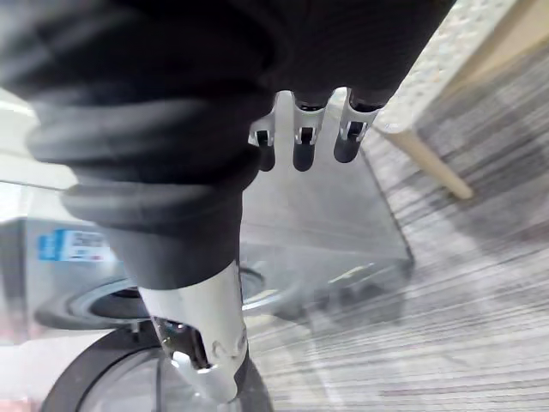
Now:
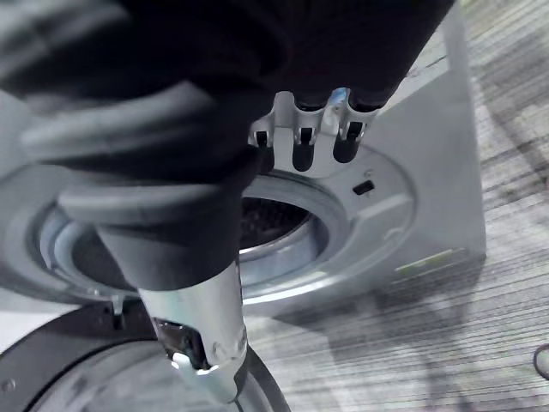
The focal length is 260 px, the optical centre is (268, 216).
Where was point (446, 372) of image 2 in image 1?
[390, 356]
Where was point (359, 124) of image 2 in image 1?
on the gripper
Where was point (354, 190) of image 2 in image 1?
hidden
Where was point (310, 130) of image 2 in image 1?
on the gripper
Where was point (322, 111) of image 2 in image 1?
on the gripper
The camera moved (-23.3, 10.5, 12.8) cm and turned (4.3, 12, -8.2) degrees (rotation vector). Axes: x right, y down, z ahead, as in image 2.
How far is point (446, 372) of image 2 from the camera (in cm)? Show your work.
Match in image 1: (390, 356)
Lens distortion: small
Without the rotation = (390, 356) rotated by (-4.3, -12, 8.2) degrees = (311, 384)
Disparity in x = 311 - 446 = -135 px
Pixels from centre = 311 - 268 = 43 px
Depth = (focal length · move right - pixels from centre · move ahead) / disparity = (260 · (-23.3) - 43 · 12.8) / (-135) = (-6058 - 550.4) / (-135) = -6608.4 / (-135) = 49.0 cm
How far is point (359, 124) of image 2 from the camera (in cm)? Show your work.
Match in image 1: it moves with the camera, so can't triangulate
Depth by eye ≈ 13.0 cm
